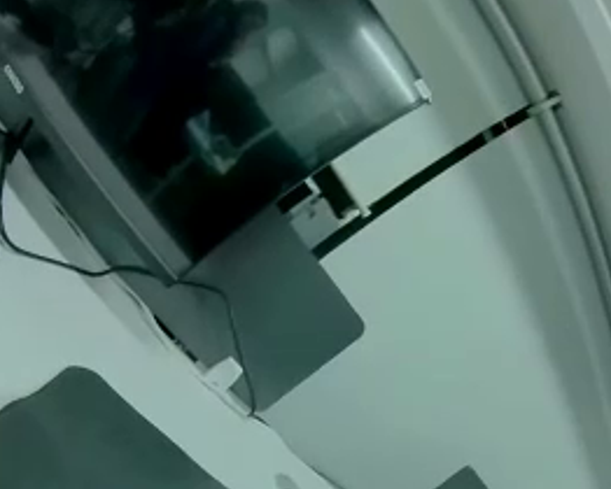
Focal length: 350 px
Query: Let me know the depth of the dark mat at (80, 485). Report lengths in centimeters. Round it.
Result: 22 cm, roughly.
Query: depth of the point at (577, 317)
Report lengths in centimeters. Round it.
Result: Somewhere near 96 cm.
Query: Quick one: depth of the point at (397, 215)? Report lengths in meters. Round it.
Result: Roughly 0.88 m from the viewpoint.
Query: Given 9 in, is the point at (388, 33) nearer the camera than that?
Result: no
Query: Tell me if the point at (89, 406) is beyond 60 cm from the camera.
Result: no
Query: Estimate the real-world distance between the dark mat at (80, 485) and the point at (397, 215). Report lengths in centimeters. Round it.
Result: I'd say 81 cm.
